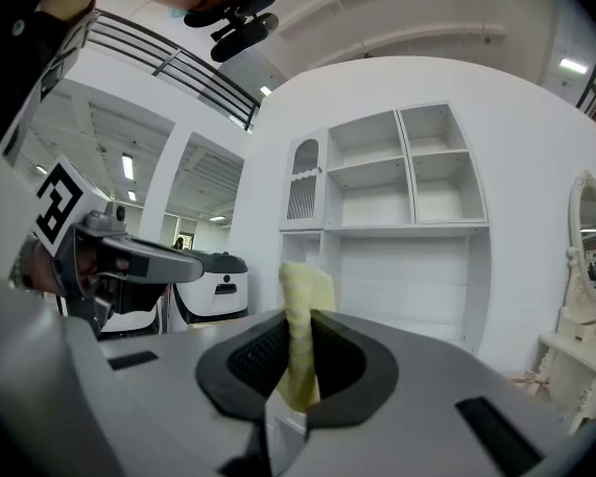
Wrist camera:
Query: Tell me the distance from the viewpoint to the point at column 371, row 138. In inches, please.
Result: 32.6
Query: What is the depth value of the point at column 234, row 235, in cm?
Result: 178.7
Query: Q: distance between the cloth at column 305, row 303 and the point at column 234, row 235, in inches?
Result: 72.9
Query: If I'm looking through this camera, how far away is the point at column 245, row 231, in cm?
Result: 164.8
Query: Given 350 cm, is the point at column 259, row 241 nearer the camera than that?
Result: Yes.
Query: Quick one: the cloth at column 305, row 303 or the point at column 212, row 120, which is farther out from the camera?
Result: point at column 212, row 120
